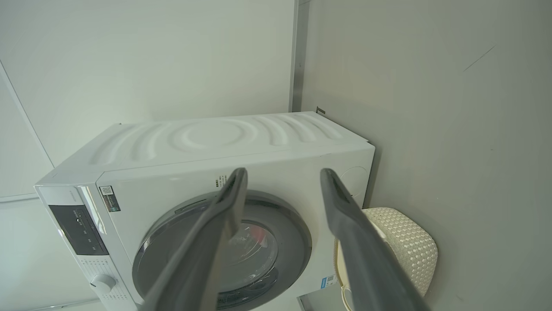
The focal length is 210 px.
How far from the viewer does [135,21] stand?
0.581 metres

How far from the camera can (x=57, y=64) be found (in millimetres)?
572

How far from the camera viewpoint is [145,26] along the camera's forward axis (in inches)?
23.26

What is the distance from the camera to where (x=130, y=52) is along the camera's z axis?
0.598 m

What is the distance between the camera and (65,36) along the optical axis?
0.546 metres

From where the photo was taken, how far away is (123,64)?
60.6cm

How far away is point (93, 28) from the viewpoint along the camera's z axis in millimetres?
552

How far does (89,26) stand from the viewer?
0.548 metres
